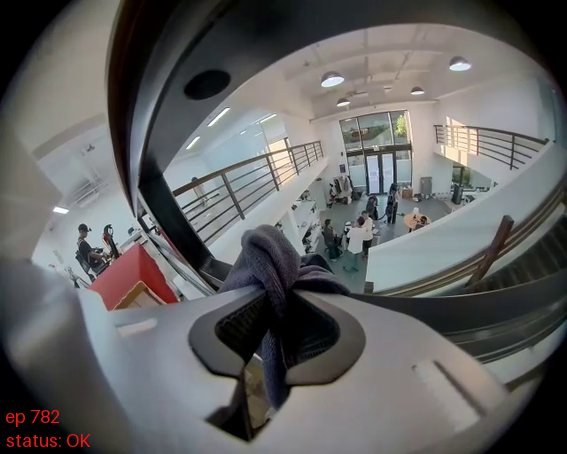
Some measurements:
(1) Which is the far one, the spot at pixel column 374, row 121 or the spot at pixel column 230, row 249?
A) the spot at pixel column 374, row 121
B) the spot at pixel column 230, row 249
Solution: A
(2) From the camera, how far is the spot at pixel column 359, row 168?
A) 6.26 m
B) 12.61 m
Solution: A
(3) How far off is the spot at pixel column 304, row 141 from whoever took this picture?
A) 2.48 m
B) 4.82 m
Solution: B
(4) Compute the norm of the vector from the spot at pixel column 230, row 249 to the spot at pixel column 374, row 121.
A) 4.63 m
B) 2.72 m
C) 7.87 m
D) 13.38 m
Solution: C
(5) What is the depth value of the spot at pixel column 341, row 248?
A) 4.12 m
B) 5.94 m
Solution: A
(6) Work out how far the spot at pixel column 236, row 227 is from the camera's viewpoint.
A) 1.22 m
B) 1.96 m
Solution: B
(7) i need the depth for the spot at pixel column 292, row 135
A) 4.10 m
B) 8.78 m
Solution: A
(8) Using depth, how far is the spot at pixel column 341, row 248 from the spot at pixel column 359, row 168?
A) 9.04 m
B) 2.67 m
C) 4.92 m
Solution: C
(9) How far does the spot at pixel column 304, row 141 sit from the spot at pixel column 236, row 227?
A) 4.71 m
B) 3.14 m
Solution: A
